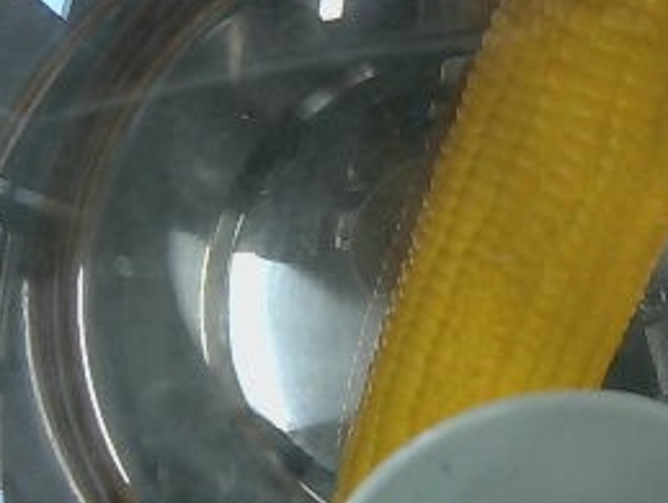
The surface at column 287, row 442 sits 0.29m from the camera.
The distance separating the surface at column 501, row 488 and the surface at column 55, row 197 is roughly 0.11m.
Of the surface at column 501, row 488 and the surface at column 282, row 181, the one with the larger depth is the surface at column 282, row 181.
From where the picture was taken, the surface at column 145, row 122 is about 0.23m away.
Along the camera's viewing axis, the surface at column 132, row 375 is 0.26m out.
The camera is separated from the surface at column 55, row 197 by 0.22m.
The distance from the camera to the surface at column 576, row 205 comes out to 0.23m.
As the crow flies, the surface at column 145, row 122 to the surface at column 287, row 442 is 0.10m.
